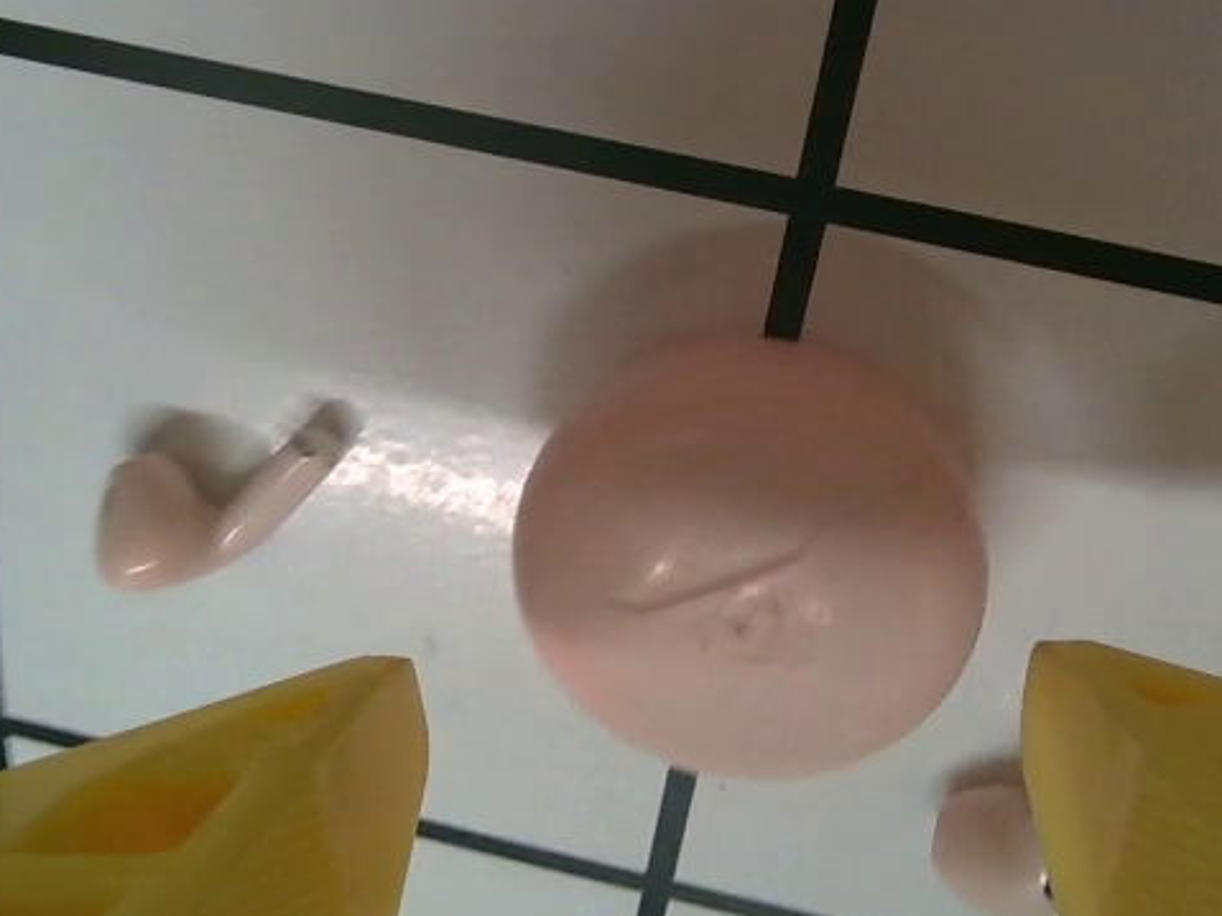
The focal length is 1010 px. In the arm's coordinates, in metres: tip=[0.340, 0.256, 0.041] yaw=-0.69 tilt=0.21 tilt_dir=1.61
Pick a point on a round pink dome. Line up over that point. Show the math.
Round pink dome: at (748, 552)
Spot straight below the gripper: (728, 648)
Offset right in the picture ~ 0.002 m
Offset up in the picture ~ 0.011 m
Picture right, in the arm's axes = (cos(yaw), sin(yaw)) = (cos(-0.69), sin(-0.69)) = (0.771, -0.637)
Picture up, in the arm's axes = (-sin(yaw), cos(yaw)) = (0.637, 0.771)
Move = offset right * picture right + offset up * picture up = 0.002 * (0.771, -0.637) + 0.011 * (0.637, 0.771) = (0.009, 0.007) m
New position = tip + move = (0.340, 0.256) + (0.009, 0.007) = (0.349, 0.263) m
Distance to move = sqrt(0.009**2 + 0.007**2) = 0.011 m
Lined up before the move (within 0.02 m)? 0.011 < 0.02, so yes
